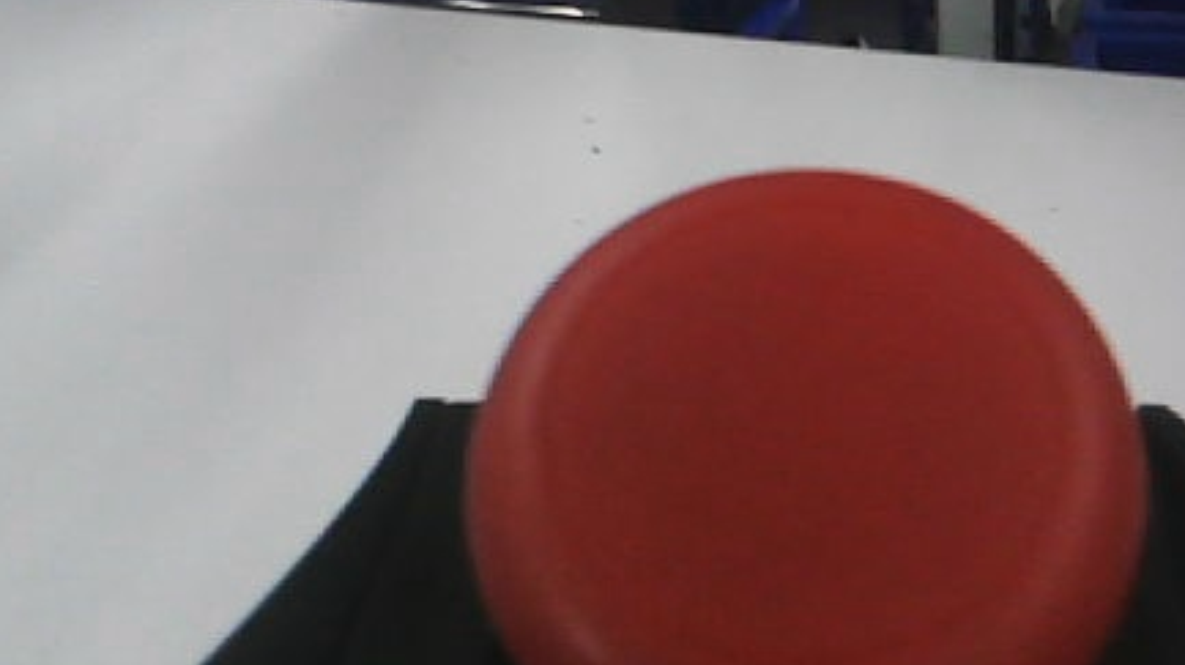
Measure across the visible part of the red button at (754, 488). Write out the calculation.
Real size ~ 4.2 cm
Opposite edges: (469, 488), (1142, 488)
Size in the image = 1142 - 469 = 673 px
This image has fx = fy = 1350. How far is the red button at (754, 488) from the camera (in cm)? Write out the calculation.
Distance from the camera = focal length * real size / size in the image = 1350 * 4.2 / 673 = 8.4 cm
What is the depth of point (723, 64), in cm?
43.6
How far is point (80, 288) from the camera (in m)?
0.367
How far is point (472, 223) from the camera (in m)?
0.379
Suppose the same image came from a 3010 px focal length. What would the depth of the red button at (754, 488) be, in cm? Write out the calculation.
Distance from the camera = focal length * real size / size in the image = 3010 * 4.2 / 673 = 18.8 cm
